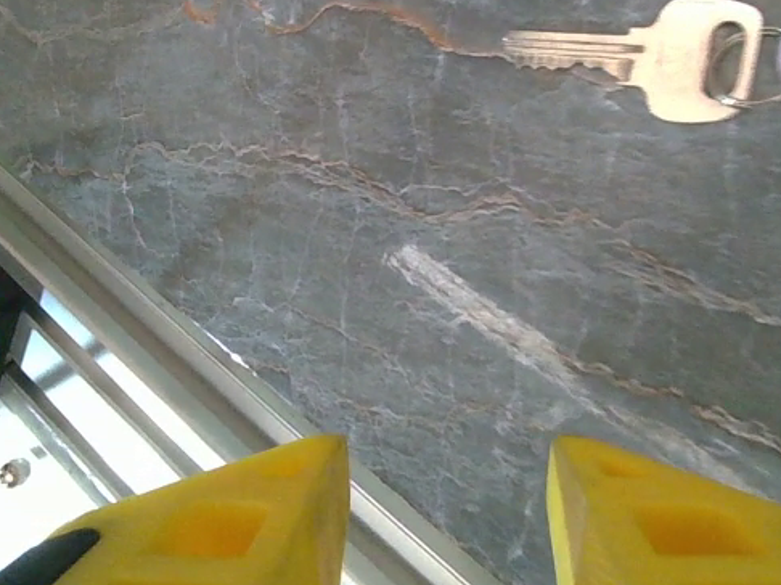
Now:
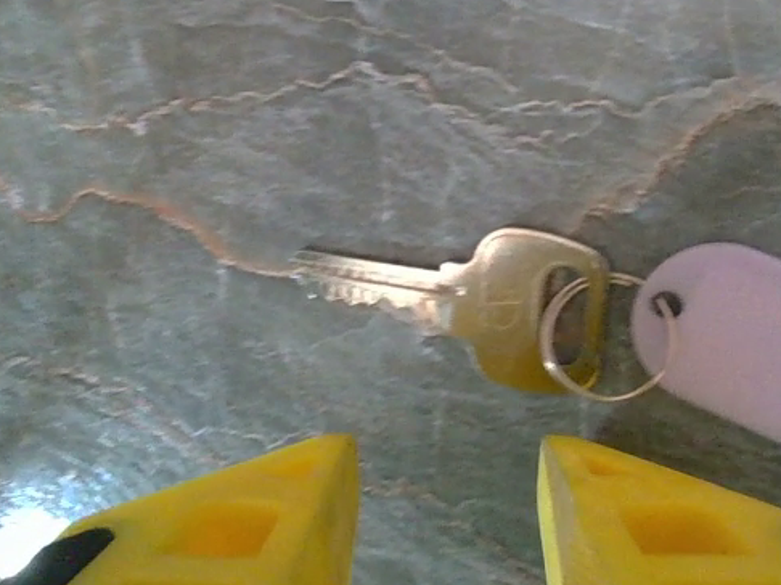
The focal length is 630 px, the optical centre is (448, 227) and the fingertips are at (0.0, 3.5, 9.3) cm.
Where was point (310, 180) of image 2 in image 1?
out of view
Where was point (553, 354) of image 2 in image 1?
[713, 93]
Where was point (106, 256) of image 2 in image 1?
[342, 55]
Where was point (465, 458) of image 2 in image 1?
[631, 186]
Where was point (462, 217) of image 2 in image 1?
out of view
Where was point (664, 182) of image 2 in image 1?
out of view
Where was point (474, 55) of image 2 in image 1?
out of view
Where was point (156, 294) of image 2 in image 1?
[381, 81]
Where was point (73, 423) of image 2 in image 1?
[290, 196]
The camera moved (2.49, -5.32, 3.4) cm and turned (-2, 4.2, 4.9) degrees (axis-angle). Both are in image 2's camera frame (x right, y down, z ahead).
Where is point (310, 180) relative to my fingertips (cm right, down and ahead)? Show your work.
Match in image 1: out of view, so can't triangulate
Depth ≈ 10.5 cm
Right of the camera = (x - centre x) · depth / focal length = (310 - 448) · 10.5 / 630 = -2.3 cm
Down from the camera = (y - centre y) · depth / focal length = (180 - 227) · 10.5 / 630 = -0.8 cm
Offset = (right, down, depth) - fingertips = (-2.3, -0.8, 10.5) - (0.0, 3.5, 9.3) = (-2.3, -4.3, 1.2) cm
Between the fingers? no
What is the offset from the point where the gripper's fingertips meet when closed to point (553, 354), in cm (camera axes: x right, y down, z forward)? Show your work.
Match in image 1: (713, 93)
Lens distortion: small
Without the rotation = (713, 93) rotated by (2, -4.2, -4.9) degrees = (649, 54)
Parallax in y = 54 - 354 = -300 px
Pixels from centre = 54 - 227 = -173 px
Depth = (focal length · move down - pixels from centre · move ahead) / parallax = (630 · (-5.32) - (-173) · 3.4) / (-300) = (-3351.6 - (-588.2)) / (-300) = -2763.4 / (-300) = 9.2 cm
Right of the camera = (x - centre x) · depth / focal length = (553 - 448) · 9.2 / 630 = 1.5 cm
Down from the camera = (y - centre y) · depth / focal length = (354 - 227) · 9.2 / 630 = 1.9 cm
Offset = (right, down, depth) - fingertips = (1.5, 1.9, 9.2) - (0.0, 3.5, 9.3) = (1.5, -1.6, -0.1) cm
Between the fingers? maybe
